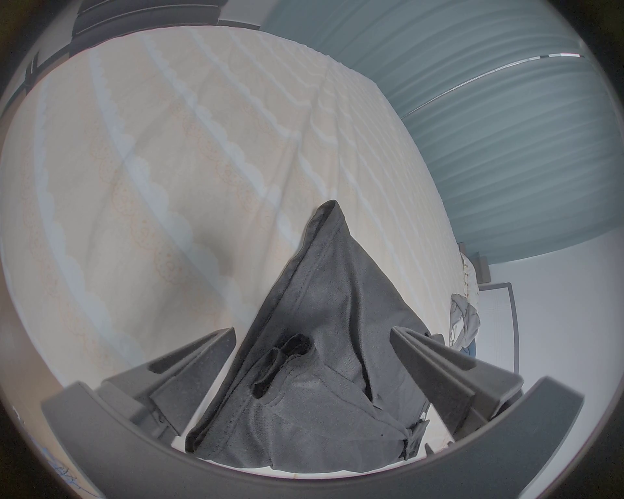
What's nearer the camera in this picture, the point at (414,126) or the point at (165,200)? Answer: Should be the point at (165,200).
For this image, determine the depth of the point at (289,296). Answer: About 0.133 m.
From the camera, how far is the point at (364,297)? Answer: The point at (364,297) sits about 0.184 m away.
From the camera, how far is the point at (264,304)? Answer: Somewhere near 0.124 m.
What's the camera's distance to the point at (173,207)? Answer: About 0.096 m.
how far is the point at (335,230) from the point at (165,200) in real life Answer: The distance is about 0.146 m.
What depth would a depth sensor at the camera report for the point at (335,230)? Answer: The point at (335,230) sits about 0.166 m away.
